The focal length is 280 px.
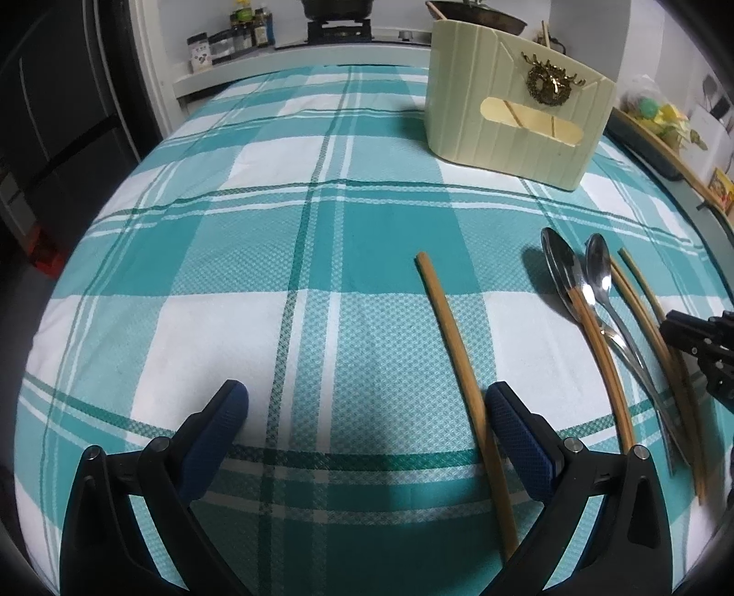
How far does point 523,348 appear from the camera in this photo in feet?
0.393

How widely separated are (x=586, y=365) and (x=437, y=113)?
0.685ft

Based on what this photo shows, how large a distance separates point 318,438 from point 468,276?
0.107m

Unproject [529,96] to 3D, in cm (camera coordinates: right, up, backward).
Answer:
(12.2, 15.5, -14.1)

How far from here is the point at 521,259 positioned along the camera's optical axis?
151 millimetres

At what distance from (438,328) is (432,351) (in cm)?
1.2

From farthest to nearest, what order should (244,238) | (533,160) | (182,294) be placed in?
(533,160) → (244,238) → (182,294)

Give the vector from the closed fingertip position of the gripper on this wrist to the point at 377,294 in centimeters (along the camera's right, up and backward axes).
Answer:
(0.6, 3.9, -0.6)

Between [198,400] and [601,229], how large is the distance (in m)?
0.309

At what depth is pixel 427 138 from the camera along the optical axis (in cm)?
22.3

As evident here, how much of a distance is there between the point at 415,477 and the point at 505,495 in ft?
0.128

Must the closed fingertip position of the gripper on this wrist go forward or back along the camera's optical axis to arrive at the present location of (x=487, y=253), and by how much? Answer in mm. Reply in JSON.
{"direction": "forward", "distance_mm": 22}

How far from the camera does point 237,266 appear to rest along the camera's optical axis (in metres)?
0.147

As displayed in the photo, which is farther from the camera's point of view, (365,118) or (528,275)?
(365,118)

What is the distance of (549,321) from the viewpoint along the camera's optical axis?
5.04 inches

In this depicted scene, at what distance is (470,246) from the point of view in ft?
0.510

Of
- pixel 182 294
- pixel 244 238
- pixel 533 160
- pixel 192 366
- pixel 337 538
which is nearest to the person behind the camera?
pixel 337 538

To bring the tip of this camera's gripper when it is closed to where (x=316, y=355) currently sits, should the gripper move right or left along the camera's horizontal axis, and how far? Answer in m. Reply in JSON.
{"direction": "left", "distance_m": 0.021}

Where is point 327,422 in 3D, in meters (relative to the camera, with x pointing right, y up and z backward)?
(-0.015, -0.046, -0.104)

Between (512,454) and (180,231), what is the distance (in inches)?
9.00

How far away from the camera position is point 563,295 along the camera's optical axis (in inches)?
4.87

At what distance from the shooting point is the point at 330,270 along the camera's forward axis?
5.70 inches

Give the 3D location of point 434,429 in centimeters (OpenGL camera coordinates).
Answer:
(2.8, -5.0, -10.2)

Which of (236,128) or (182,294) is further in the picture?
(236,128)

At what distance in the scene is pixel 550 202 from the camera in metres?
0.188

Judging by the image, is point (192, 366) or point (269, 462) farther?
point (192, 366)

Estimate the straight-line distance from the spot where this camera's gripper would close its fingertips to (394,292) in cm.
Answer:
4.4
